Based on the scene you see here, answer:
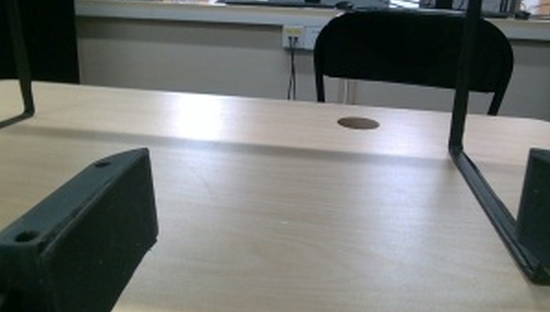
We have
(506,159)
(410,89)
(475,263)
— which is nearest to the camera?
(475,263)

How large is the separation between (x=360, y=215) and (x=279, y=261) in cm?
7.5

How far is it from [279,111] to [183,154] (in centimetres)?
17.9

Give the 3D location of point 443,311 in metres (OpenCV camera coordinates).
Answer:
(0.080, 0.074, 0.189)

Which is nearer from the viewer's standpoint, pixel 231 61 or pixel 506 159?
pixel 506 159

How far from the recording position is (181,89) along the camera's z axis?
66.18 inches

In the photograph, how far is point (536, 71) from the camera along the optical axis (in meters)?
1.40

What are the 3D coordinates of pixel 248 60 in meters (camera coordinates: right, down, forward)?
(-0.104, -0.381, 1.580)

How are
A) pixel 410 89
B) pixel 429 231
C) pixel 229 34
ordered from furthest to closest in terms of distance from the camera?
pixel 229 34, pixel 410 89, pixel 429 231

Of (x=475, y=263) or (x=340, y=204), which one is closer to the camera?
(x=475, y=263)

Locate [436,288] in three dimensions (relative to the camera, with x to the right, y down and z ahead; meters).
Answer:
(0.083, 0.068, 0.203)

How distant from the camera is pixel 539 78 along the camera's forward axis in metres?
1.41

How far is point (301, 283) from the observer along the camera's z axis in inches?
8.15

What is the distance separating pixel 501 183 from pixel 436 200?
0.07 metres

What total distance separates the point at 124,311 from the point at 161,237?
0.197 ft

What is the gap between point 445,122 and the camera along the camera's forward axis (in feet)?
1.59

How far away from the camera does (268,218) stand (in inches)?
10.44

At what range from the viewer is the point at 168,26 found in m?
1.60

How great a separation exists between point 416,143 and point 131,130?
0.30m

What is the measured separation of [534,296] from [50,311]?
0.717 ft

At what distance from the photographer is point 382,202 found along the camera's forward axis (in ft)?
0.94

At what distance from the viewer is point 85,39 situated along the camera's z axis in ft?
5.51

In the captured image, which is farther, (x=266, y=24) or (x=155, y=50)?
(x=155, y=50)
